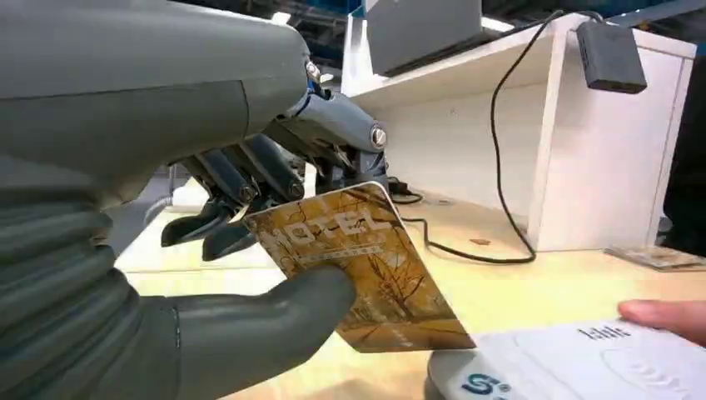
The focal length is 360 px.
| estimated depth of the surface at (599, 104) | 16.0 inches |
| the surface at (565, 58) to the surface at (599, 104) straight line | 2.9 inches |
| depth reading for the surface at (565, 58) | 15.1 inches |
